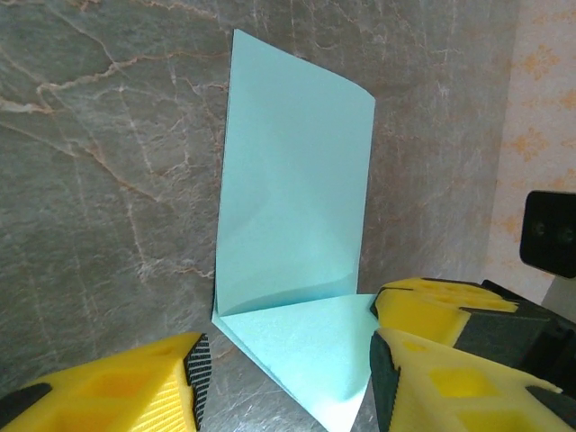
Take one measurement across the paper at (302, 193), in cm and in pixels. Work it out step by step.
Physical size ≈ 15.0 cm
Edges: (290, 395), (310, 63)
Size in the image = √((310 − 290)² + (395 − 63)²) = 333 px
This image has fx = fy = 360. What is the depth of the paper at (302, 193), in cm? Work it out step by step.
Depth = focal length × physical size / size in the image = 360 × 15.0 / 333 = 16.2 cm
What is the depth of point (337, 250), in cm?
18.6
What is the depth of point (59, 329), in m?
0.09
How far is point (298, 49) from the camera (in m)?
0.14
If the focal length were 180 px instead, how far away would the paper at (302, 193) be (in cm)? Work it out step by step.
Depth = focal length × physical size / size in the image = 180 × 15.0 / 333 = 8.1 cm
